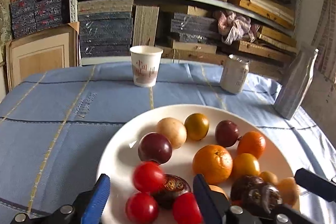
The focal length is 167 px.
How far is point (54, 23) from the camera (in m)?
0.877
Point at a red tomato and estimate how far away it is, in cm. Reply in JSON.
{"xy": [149, 177], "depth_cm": 15.0}
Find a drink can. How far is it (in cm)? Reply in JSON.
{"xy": [234, 74], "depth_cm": 34.9}
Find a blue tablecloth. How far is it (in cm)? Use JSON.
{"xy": [45, 133], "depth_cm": 24.0}
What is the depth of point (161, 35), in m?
1.101
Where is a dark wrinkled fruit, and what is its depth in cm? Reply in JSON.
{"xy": [255, 195], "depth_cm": 12.1}
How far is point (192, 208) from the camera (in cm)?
12.7
